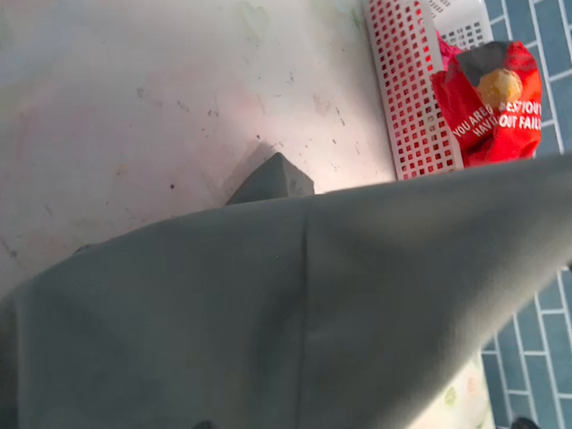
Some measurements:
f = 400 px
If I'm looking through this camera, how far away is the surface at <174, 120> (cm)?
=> about 31.1 centimetres
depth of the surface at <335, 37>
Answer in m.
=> about 0.472 metres
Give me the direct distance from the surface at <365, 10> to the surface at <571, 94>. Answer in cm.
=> about 36.0 centimetres
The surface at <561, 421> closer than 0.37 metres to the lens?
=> no
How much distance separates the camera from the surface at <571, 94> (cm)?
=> about 56.6 centimetres
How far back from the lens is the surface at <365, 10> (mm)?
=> about 533 millimetres
